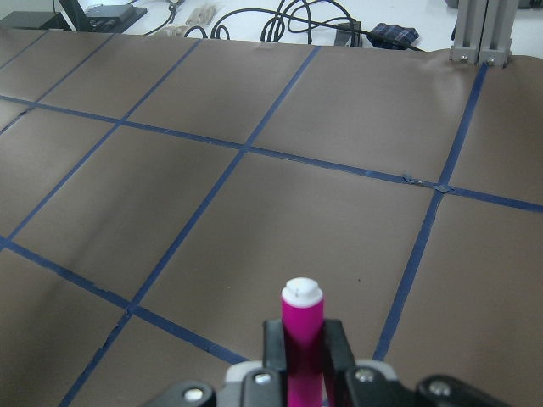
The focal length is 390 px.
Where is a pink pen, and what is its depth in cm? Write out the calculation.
Location: (302, 297)
Endpoints: (285, 342), (321, 342)
Apparent size = 321 - 285 = 36 px
True size ~ 1.2 cm
Depth = focal length * true size / apparent size = 390 * 1.2 / 36 = 13.0 cm
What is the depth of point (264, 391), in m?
0.108
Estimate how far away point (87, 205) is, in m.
0.524
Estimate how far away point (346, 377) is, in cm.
11.1
